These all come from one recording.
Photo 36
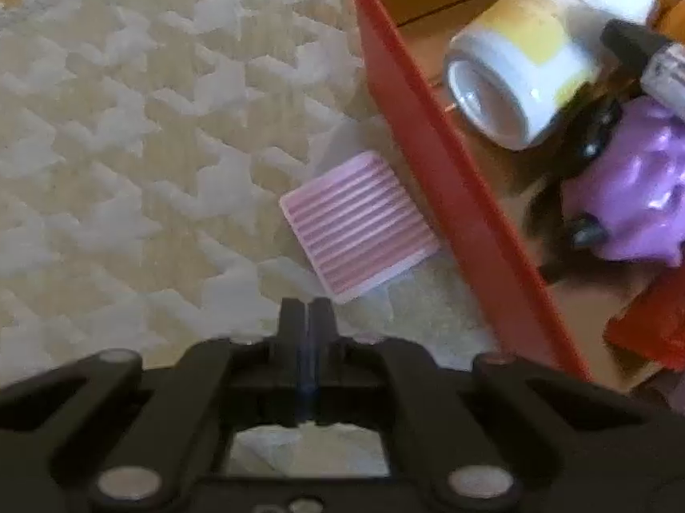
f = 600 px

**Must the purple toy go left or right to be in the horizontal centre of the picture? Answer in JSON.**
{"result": "left"}

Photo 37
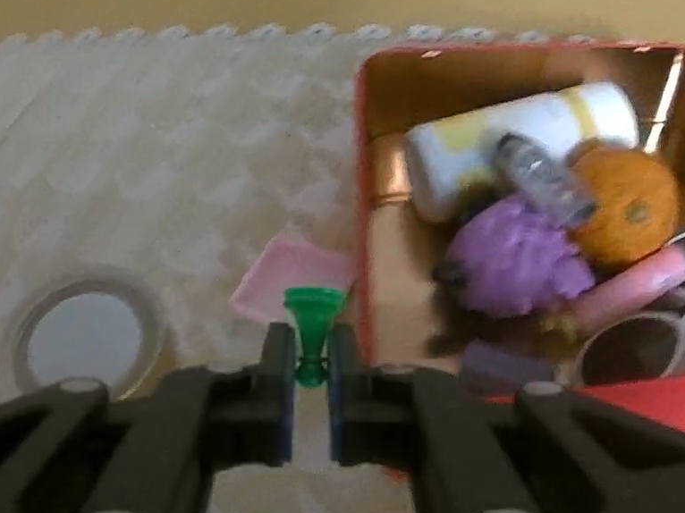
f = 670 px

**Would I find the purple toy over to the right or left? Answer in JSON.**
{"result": "right"}

